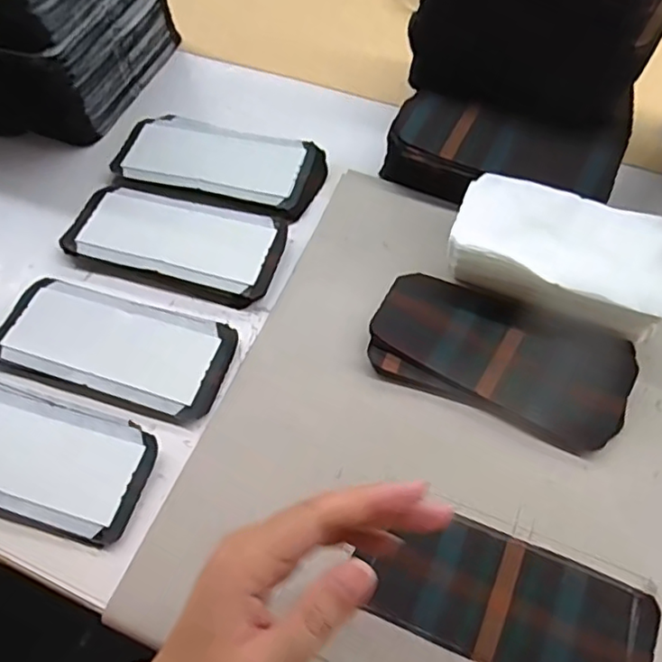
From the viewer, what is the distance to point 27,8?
0.45m

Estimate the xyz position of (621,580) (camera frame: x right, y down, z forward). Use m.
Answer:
(0.164, 0.141, 0.340)

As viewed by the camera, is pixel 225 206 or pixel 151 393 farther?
pixel 225 206

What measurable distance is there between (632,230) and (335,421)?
23.1 cm

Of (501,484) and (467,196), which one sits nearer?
(501,484)

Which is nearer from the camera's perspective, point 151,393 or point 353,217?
point 151,393

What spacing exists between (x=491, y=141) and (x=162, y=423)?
1.043 feet

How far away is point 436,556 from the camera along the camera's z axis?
0.35 metres

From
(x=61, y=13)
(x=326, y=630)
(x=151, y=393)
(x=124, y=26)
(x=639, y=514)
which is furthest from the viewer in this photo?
(x=124, y=26)

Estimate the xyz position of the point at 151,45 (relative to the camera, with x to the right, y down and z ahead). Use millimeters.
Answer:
(-168, -266, 562)

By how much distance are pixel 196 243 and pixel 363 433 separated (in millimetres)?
193

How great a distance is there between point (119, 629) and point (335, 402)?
0.18 m

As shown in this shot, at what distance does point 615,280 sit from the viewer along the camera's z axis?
0.38 m

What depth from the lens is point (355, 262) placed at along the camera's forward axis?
0.45 metres

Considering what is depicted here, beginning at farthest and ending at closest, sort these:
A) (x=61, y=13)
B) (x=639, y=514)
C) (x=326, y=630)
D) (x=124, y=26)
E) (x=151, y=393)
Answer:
(x=124, y=26) → (x=61, y=13) → (x=151, y=393) → (x=639, y=514) → (x=326, y=630)

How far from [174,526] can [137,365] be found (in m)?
0.11

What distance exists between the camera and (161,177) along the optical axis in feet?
1.66

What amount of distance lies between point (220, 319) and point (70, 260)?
0.452 ft

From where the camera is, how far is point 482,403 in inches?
15.46

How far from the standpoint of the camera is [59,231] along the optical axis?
48.3 cm

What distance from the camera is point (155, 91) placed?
1.868ft

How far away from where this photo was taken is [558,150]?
1.477 ft

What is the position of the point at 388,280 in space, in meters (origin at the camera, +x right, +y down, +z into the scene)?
(0.042, -0.036, 0.438)
